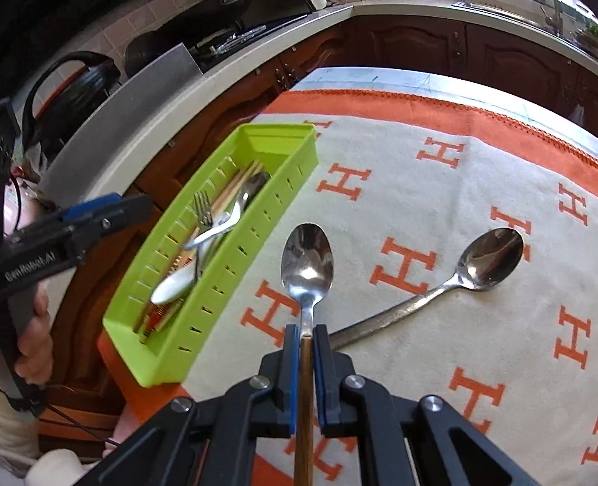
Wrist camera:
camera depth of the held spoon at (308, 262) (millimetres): 144
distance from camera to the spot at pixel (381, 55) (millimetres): 656
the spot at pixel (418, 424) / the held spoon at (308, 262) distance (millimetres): 102
